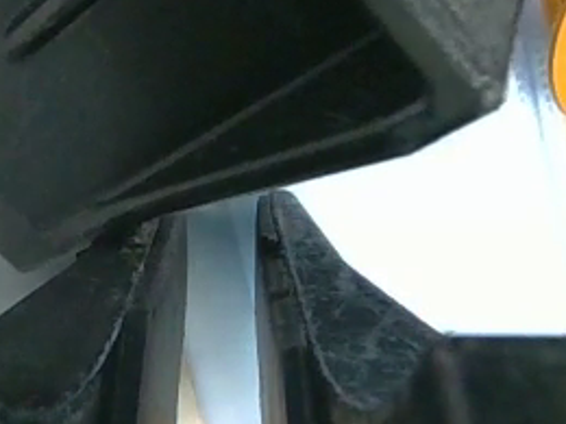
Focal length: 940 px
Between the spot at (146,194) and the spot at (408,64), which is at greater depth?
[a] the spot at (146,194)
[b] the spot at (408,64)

a

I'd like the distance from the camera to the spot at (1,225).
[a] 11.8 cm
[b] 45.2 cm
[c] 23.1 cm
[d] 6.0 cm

a

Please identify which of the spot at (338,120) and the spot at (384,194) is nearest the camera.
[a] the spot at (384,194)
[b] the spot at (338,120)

b

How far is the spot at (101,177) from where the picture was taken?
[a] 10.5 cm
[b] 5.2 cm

a

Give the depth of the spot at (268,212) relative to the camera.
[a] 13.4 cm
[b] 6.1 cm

a

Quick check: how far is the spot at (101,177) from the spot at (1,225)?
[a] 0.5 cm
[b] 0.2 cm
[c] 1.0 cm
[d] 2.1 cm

d

